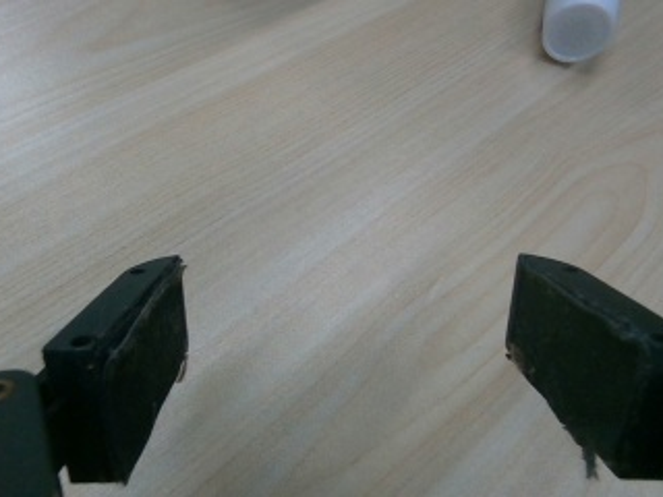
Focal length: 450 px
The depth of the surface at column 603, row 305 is 7.4 centimetres.
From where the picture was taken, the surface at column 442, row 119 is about 18.4 centimetres away.
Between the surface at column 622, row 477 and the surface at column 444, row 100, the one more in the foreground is the surface at column 622, row 477.
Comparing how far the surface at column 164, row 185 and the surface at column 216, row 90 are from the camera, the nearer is the surface at column 164, row 185.
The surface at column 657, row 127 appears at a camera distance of 19.7 centimetres.
